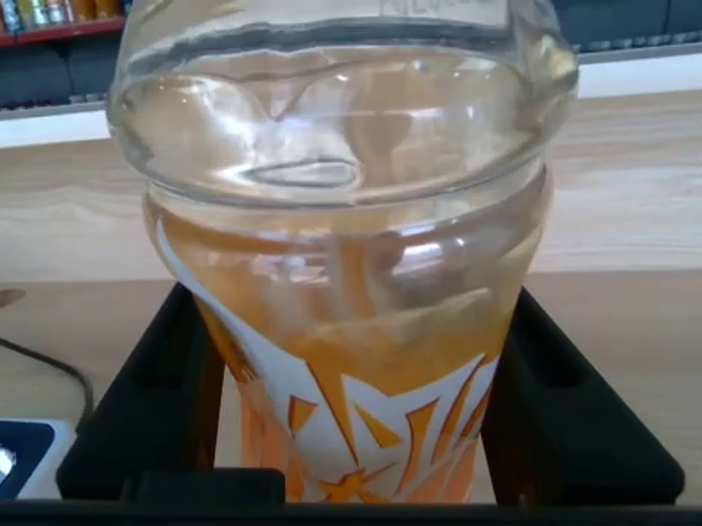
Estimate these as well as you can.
Prompt: Please report the distance between the lens and pixel column 72, row 253.
A) 47 cm
B) 29 cm
Response: A) 47 cm

Prompt: Which is nearer to the camera, would you say: pixel column 661, row 279 or pixel column 51, row 119?
A) pixel column 51, row 119
B) pixel column 661, row 279
Response: A) pixel column 51, row 119

Prompt: For pixel column 644, row 262 and pixel column 50, row 368, how much farther from the camera is the first?
A) 7 cm
B) 3 cm
Response: A) 7 cm

Prompt: Give the depth of pixel column 106, row 227 relative to the camera.
A) 45 cm
B) 70 cm
C) 30 cm
Response: A) 45 cm

